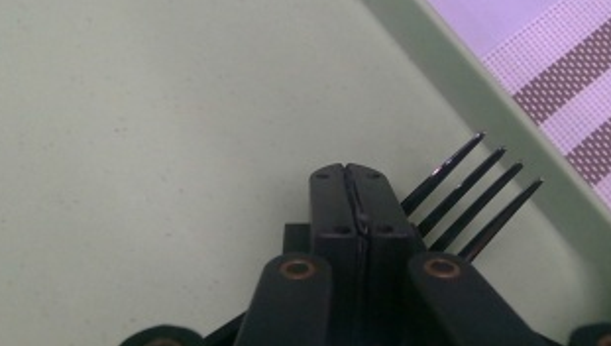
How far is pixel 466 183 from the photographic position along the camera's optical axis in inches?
4.59

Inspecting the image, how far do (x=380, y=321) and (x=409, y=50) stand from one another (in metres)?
0.080

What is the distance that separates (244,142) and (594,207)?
0.093 meters

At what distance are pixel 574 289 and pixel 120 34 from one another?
0.475ft

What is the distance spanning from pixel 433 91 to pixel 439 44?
0.53 inches

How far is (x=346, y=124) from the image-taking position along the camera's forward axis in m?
0.121

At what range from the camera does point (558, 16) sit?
0.439ft

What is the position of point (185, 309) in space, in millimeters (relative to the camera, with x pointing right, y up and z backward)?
(-31, -35, -109)

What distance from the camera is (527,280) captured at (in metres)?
0.114

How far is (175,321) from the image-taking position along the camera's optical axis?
109 mm

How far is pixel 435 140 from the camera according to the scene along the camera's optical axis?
121mm

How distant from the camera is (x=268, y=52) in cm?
12.5

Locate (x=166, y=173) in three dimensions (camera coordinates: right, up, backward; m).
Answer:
(-0.038, 0.000, -0.116)

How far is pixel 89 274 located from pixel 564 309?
0.410 ft

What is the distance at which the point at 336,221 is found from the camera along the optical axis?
78 mm

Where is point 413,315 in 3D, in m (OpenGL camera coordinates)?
(0.017, -0.022, -0.067)

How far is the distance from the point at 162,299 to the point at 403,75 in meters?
0.091

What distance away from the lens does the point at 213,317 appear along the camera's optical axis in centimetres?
10.9
